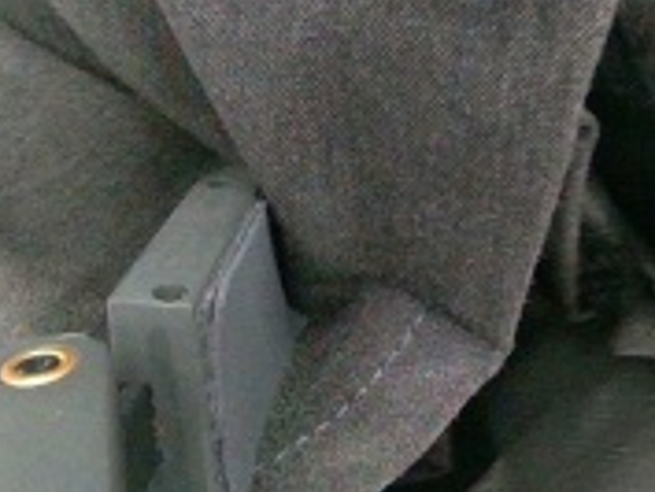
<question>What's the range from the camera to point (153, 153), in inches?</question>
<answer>It's roughly 4.6 in from the lens.</answer>
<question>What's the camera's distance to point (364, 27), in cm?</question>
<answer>8.3 cm, roughly.</answer>
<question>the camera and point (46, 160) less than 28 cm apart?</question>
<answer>Yes</answer>
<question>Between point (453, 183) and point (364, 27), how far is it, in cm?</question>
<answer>Approximately 1.9 cm.</answer>
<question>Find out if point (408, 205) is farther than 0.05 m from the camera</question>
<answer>Yes</answer>
